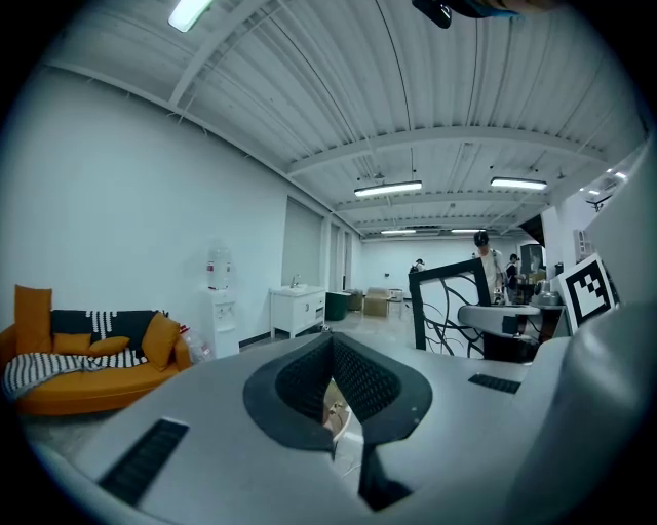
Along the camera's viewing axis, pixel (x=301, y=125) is 1616 millimetres out.
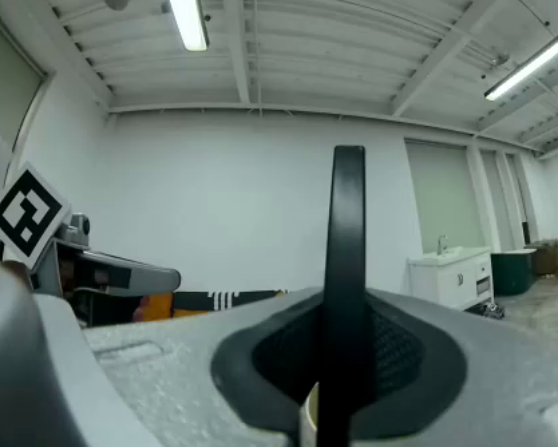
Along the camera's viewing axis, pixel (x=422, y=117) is 2167 millimetres out.
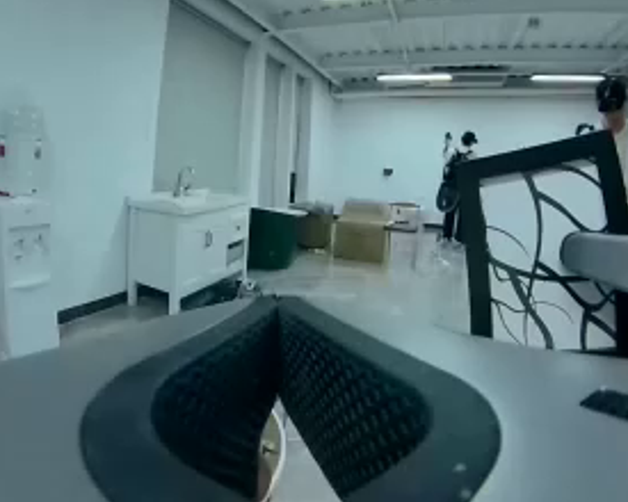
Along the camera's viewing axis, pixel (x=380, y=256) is 4304 millimetres out.
